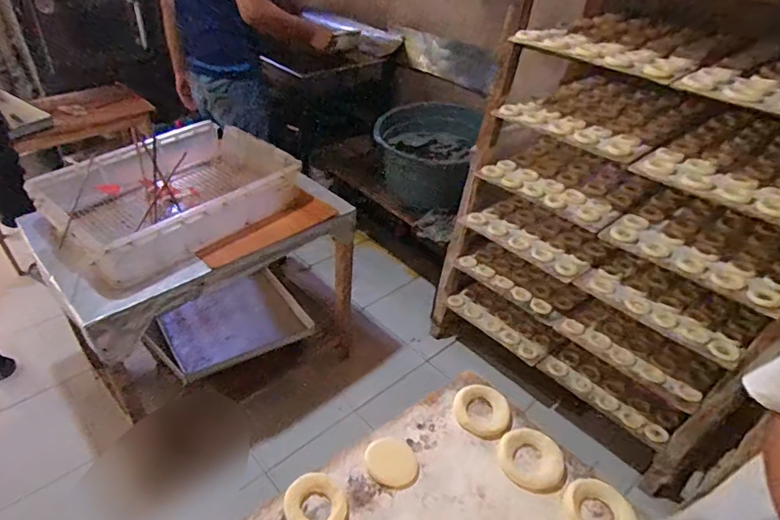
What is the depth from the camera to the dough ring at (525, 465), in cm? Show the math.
Opposite edges: (499, 460), (565, 460)
Actual span across the line of sight ~ 9.0 cm
Apparent span = 565 - 499 = 66 px
Focal length ~ 480 px
Distance = focal length * actual span / apparent span = 480 * 9.0 / 66 = 65.5 cm
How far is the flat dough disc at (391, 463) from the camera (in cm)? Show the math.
Opposite edges: (363, 463), (418, 463)
Actual span across the line of sight ~ 7.3 cm
Apparent span = 418 - 363 = 55 px
Distance = focal length * actual span / apparent span = 480 * 7.3 / 55 = 63.7 cm
